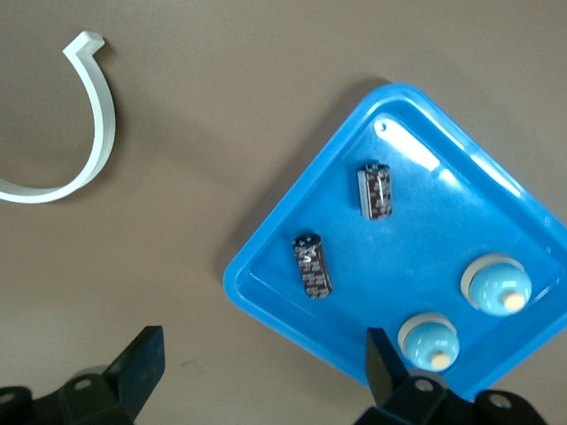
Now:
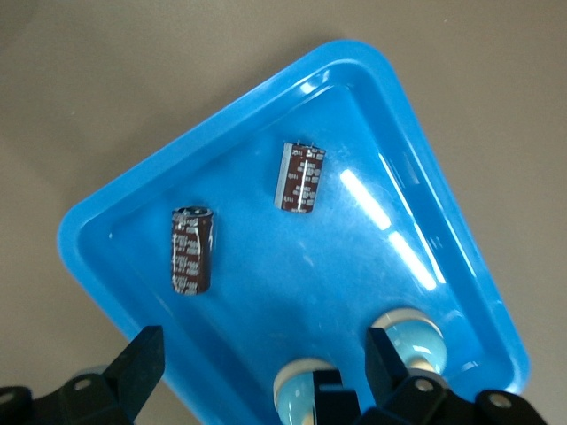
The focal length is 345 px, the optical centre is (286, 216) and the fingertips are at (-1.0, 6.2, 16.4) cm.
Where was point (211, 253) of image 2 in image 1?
[326, 263]
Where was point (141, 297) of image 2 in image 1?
[287, 309]
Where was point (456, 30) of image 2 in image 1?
[463, 34]
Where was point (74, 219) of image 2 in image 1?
[231, 273]
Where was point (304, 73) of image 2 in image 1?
[358, 121]
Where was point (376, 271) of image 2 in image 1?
[453, 235]
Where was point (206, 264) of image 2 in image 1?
[326, 272]
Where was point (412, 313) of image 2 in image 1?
[492, 258]
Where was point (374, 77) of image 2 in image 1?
[410, 102]
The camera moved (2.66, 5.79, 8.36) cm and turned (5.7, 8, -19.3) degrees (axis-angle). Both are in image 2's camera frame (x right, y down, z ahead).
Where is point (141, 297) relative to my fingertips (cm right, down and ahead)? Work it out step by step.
Match in image 1: (287, 309)
Lens distortion: small
Corrected for the turn = (287, 309) rotated by (-5.7, -8, 19.3) degrees = (200, 335)
Disparity in x = 200 - 141 = 59 px
Pixels from centre = 200 - 286 = -86 px
Depth = (focal length * move right - pixels from centre * move ahead) / disparity = (345 * 2.66 - (-86) * 8.36) / 59 = (917.7 - (-718.96)) / 59 = 1636.66 / 59 = 27.7 cm
Right of the camera = (x - centre x) * depth / focal length = (141 - 286) * 27.7 / 345 = -11.6 cm
Down from the camera = (y - centre y) * depth / focal length = (297 - 216) * 27.7 / 345 = 6.5 cm
From the fingertips = (right, down, depth) - fingertips = (-11.6, 6.5, 27.7) - (-1.0, 6.2, 16.4) = (-10.6, 0.3, 11.3) cm
Would the fingertips close on that exact spot? no
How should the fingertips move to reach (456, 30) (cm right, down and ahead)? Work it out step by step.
Match in image 1: (463, 34)
Lens distortion: small
Corrected for the turn = (463, 34) rotated by (-5.7, -8, 19.3) degrees = (440, 139)
Disparity in y = 139 - 30 = 109 px
Pixels from centre = 139 - 216 = -77 px
Depth = (focal length * move down - pixels from centre * move ahead) / disparity = (345 * 5.79 - (-77) * 8.36) / 109 = (1997.55 - (-643.72)) / 109 = 2641.27 / 109 = 24.2 cm
Right of the camera ≈ 12.1 cm
Down from the camera ≈ -13.2 cm
From the fingertips = (right, down, depth) - fingertips = (12.1, -13.2, 24.2) - (-1.0, 6.2, 16.4) = (13.1, -19.4, 7.8) cm
Would the fingertips close on that exact spot? no
